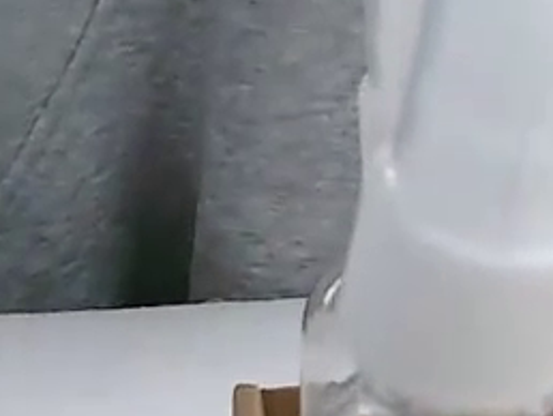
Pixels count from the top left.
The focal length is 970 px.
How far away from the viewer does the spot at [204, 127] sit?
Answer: I'd say 12.9in.
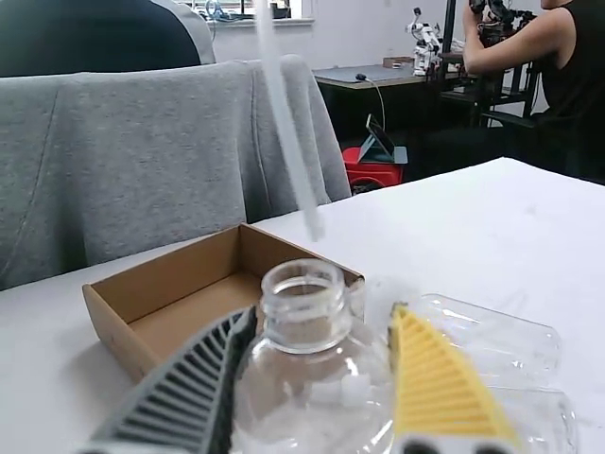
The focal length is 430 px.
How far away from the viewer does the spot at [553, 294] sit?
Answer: I'd say 14.1in.
